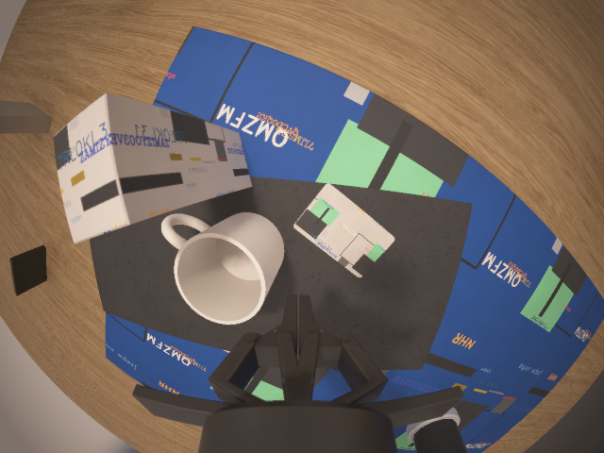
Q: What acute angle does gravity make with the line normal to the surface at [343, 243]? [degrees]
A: approximately 0°
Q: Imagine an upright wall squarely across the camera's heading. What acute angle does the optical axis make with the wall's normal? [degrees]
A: approximately 76°
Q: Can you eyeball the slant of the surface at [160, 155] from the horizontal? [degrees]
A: approximately 90°
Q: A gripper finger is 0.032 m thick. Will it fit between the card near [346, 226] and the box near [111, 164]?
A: yep
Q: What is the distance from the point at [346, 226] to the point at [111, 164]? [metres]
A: approximately 0.201 m
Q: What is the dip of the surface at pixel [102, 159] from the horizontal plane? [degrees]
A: approximately 0°
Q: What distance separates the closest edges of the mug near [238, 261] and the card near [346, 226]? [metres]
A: approximately 0.015 m
